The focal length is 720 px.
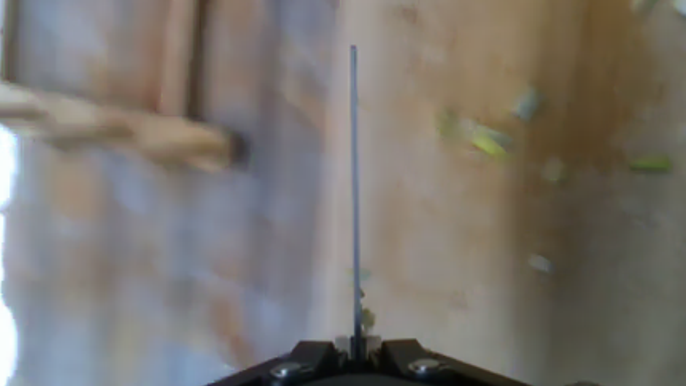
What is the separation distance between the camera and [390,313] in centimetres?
38.4

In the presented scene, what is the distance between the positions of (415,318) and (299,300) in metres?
0.06

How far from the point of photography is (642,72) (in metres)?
0.35

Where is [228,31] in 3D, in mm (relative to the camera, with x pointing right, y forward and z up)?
(-60, 379, 85)

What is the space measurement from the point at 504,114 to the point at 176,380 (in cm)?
23.3

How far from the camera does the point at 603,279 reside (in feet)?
1.22

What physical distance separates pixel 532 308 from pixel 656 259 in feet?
0.22

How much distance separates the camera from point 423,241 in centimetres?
37.4

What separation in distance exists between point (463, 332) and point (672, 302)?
0.11 metres

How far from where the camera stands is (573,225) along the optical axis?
367 mm

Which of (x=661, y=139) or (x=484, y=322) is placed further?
(x=484, y=322)

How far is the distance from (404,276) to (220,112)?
13.1cm

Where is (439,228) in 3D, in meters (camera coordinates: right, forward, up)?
(0.050, 0.372, -0.019)

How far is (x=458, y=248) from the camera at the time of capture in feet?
1.22

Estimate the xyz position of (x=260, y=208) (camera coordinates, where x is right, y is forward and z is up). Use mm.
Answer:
(-44, 391, -8)

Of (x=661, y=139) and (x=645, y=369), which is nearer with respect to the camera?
(x=661, y=139)

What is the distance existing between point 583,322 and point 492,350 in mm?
50

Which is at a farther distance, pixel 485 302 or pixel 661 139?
pixel 485 302

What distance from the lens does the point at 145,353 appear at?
414 millimetres

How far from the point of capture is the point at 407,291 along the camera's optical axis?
0.38 meters

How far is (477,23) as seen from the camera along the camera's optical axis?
351 mm
